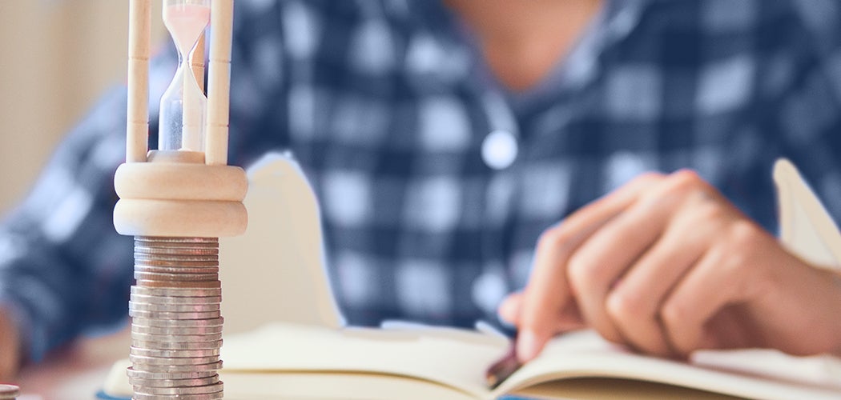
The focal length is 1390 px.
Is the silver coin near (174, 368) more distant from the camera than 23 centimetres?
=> yes
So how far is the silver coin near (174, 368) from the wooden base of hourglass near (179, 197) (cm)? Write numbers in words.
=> five centimetres
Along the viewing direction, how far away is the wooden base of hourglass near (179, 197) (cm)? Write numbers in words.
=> thirty-eight centimetres
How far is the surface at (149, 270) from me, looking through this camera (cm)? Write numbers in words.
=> thirty-eight centimetres
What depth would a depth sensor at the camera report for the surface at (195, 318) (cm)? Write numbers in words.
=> thirty-seven centimetres
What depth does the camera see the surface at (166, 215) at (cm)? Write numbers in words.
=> thirty-seven centimetres
